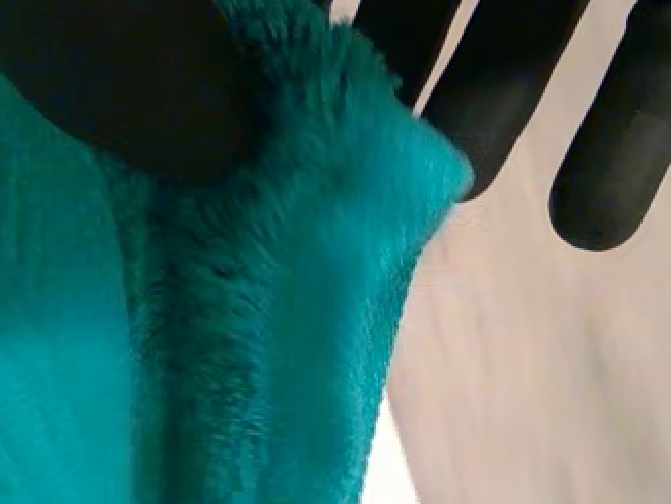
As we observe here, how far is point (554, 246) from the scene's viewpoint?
566mm

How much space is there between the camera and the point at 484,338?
1.914 feet

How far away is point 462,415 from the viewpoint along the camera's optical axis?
0.588 metres

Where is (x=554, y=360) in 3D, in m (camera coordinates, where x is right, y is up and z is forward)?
(0.154, -0.076, 0.564)

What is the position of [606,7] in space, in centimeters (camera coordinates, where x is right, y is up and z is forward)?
(19.2, 17.3, 55.5)

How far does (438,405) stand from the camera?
0.596 meters

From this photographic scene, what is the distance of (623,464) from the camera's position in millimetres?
544

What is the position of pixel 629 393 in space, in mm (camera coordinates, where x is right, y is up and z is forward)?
(200, -96, 544)

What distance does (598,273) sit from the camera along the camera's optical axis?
553 mm

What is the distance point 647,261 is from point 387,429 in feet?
0.718

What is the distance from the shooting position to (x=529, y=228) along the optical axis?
1.879 feet

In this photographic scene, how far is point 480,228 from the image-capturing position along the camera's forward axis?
1.926 feet

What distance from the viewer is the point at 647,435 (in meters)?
0.538
